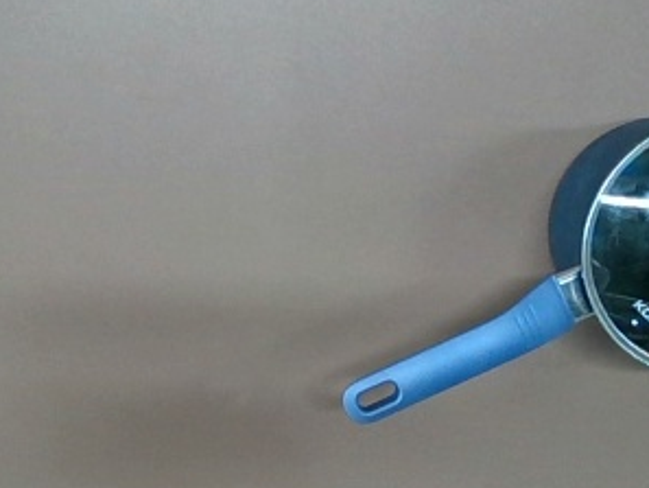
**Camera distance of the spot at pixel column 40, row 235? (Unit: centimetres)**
60.0 cm.

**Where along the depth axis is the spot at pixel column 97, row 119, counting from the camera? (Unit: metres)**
0.590 m.

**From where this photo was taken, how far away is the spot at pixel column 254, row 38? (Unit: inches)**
23.2 in.

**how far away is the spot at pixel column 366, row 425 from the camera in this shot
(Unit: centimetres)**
64.6 cm.

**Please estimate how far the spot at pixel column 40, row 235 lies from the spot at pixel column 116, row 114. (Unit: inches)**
4.1 in.

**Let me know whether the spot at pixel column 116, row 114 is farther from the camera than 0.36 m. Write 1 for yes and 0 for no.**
1

